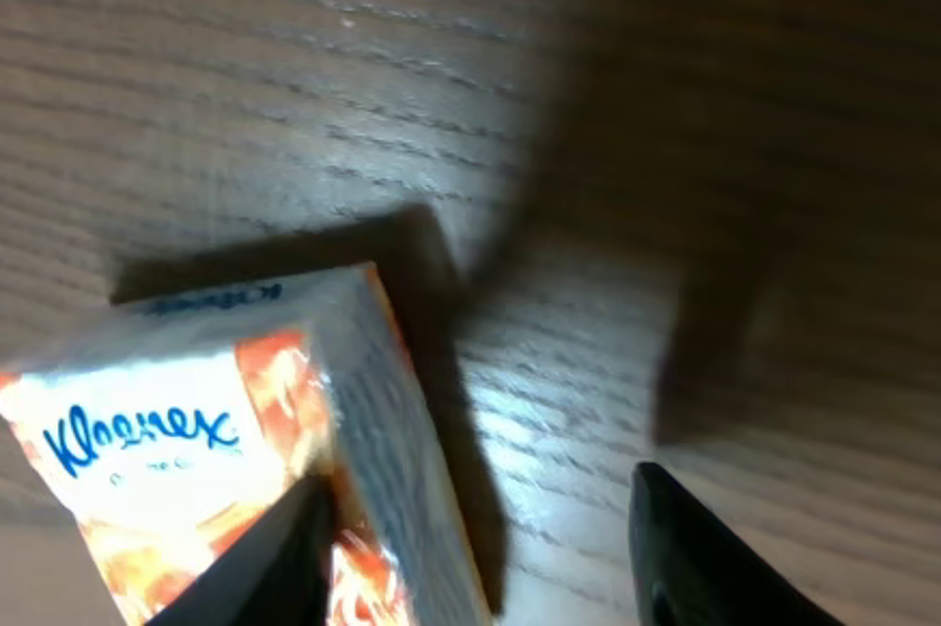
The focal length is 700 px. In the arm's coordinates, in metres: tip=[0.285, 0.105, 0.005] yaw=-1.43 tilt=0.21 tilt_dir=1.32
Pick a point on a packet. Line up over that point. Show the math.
Packet: pixel (225, 388)
Where the gripper would land: (486, 453)
Error right in the picture ≈ -0.027 m
Error up in the picture ≈ 0.023 m
Picture right, in the arm's axes = (cos(yaw), sin(yaw)) = (cos(-1.43), sin(-1.43)) = (0.140, -0.990)
Picture up, in the arm's axes = (-sin(yaw), cos(yaw)) = (0.990, 0.140)
Move = error right * picture right + error up * picture up = -0.027 * (0.140, -0.990) + 0.023 * (0.990, 0.140) = (0.019, 0.030) m
New position = tip + move = (0.285, 0.105) + (0.019, 0.030) = (0.304, 0.135) m
Length of the move = sqrt(0.019^2 + 0.030^2) = 0.036 m
Already lined up (within 0.02 m)? 0.036 >= 0.02, so no
